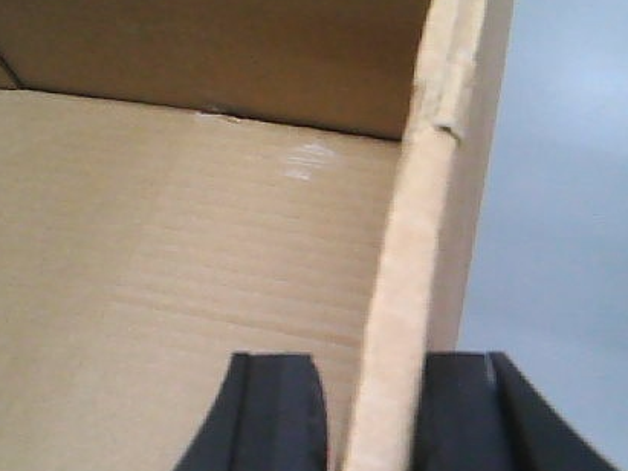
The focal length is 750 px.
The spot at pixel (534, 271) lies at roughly 1052 millimetres from the camera.
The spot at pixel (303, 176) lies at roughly 358 millimetres from the camera.
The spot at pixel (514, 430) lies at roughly 92 millimetres from the camera.
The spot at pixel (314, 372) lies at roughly 107 millimetres from the camera.
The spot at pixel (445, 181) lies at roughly 121 millimetres from the camera.
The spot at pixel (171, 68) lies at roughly 362 millimetres from the camera.
